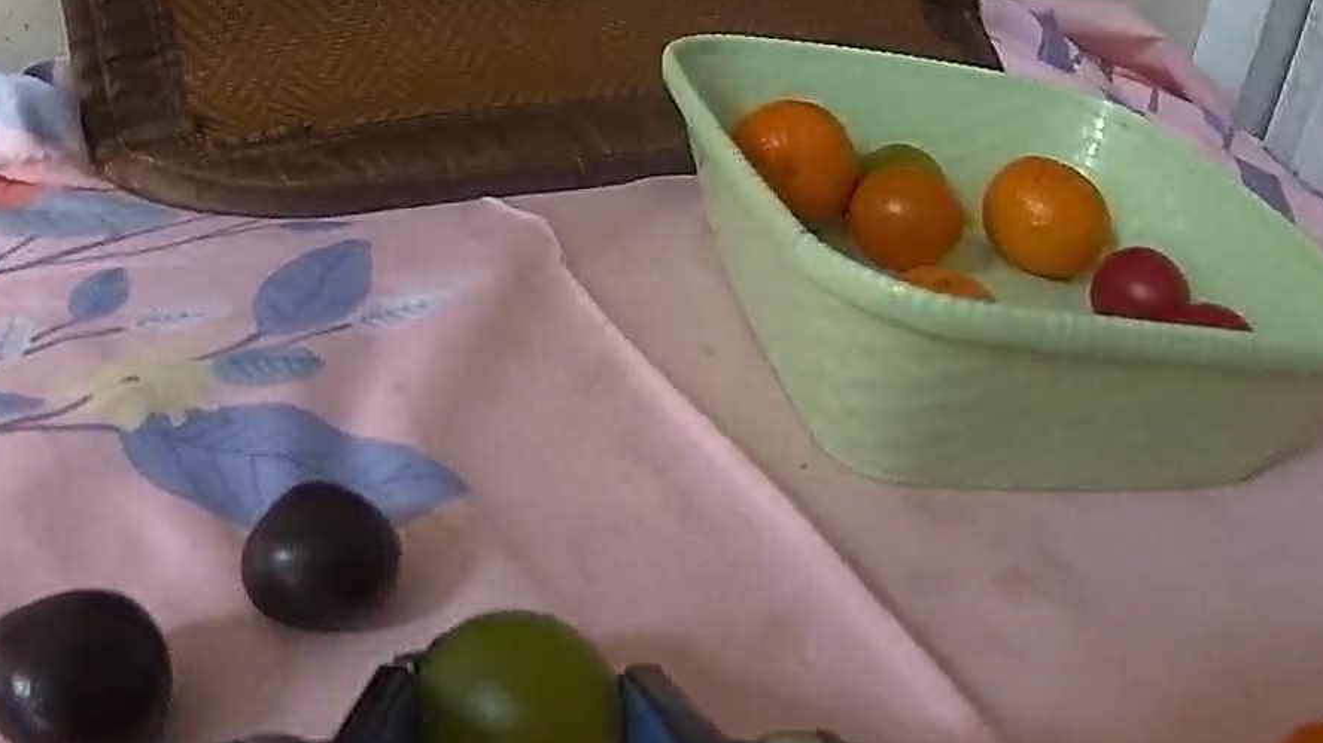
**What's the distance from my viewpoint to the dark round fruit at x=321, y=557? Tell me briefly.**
Along the camera's viewing axis, the dark round fruit at x=321, y=557 is 173 millimetres out.

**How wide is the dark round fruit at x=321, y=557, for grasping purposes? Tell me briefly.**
The real-world width of the dark round fruit at x=321, y=557 is close to 24 millimetres.

